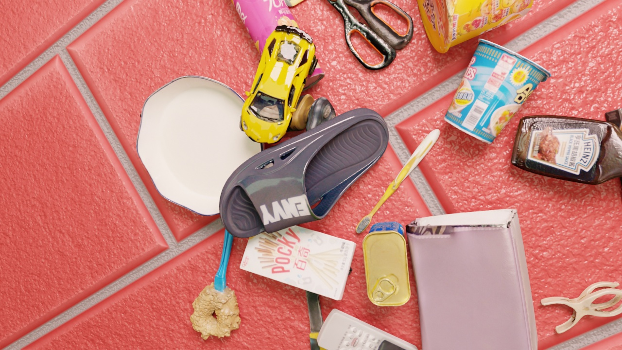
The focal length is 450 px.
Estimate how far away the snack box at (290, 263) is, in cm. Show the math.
Opposite edges: (247, 241), (350, 271)
Physical size across the view ~ 15.6 cm
Size in pixels = sqrt((350 - 247)**2 + (271 - 241)**2) = 107 px
Distance from the camera = focal length * physical size / size in pixels = 450 * 15.6 / 107 = 65.6 cm
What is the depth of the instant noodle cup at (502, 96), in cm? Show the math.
Opposite edges: (517, 53), (475, 137)
Physical size across the view ~ 12.2 cm
Size in pixels = sqrt((517 - 475)**2 + (137 - 53)**2) = 94 px
Distance from the camera = focal length * physical size / size in pixels = 450 * 12.2 / 94 = 58.4 cm
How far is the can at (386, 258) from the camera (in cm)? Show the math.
Opposite edges: (382, 222), (390, 306)
Physical size across the view ~ 11.8 cm
Size in pixels = sqrt((390 - 382)**2 + (306 - 222)**2) = 84 px
Distance from the camera = focal length * physical size / size in pixels = 450 * 11.8 / 84 = 63.2 cm
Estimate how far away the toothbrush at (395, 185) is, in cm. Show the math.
Opposite edges: (438, 129), (357, 233)
Physical size across the view ~ 19.1 cm
Size in pixels = sqrt((438 - 357)**2 + (233 - 129)**2) = 132 px
Distance from the camera = focal length * physical size / size in pixels = 450 * 19.1 / 132 = 65.1 cm
